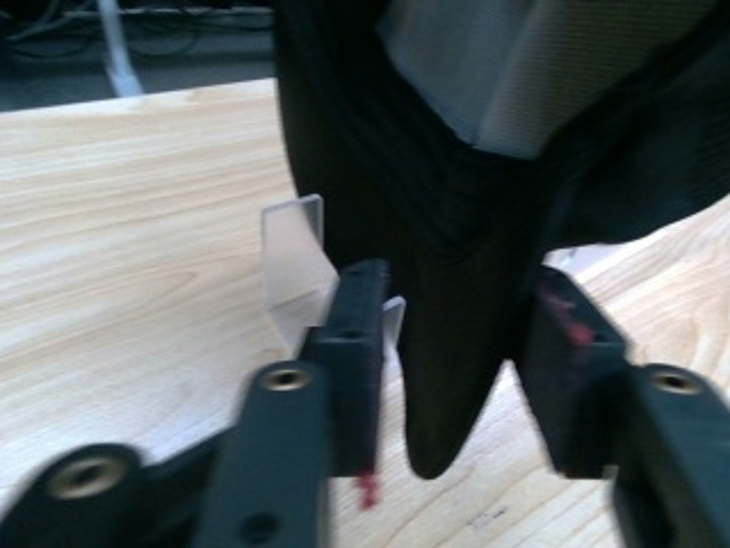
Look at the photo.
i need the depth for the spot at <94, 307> 245 millimetres from the camera.
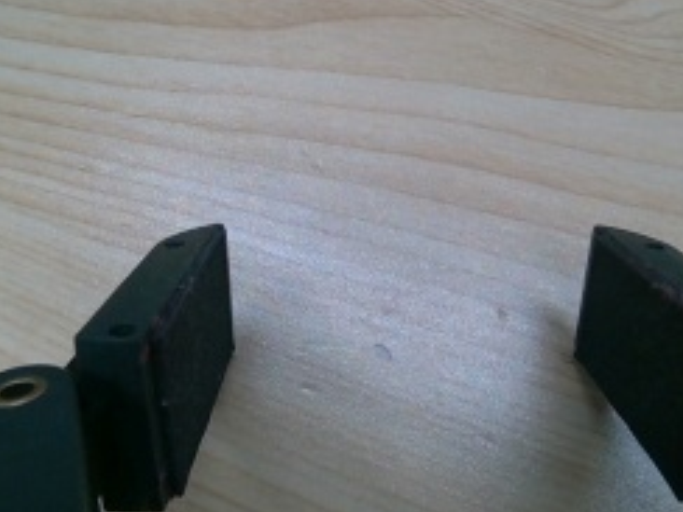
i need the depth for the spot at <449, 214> 118 millimetres from the camera.
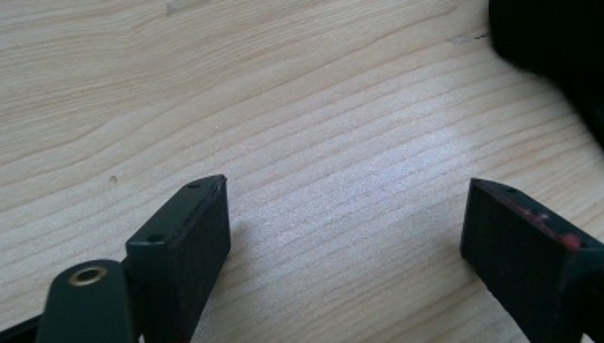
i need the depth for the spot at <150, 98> 136 millimetres from the camera.
